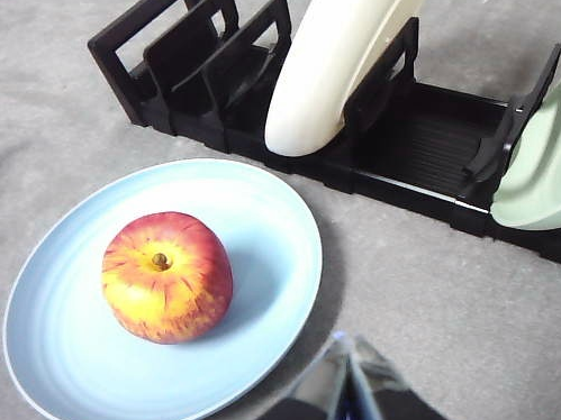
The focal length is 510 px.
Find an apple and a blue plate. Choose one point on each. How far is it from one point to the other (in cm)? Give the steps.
Apple: at (166, 280), depth ≈ 26.7 cm
Blue plate: at (94, 377), depth ≈ 30.7 cm
Offset across the image ≈ 8.4 cm
Depth offset = 30.7 - 26.7 = 4.0 cm
Total distance = √(offset across the image² + depth offset²) = √(8.4² + 4.0²) = 9.3 cm
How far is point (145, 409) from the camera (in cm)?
29.0
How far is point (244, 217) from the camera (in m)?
0.37
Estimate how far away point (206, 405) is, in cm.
27.7
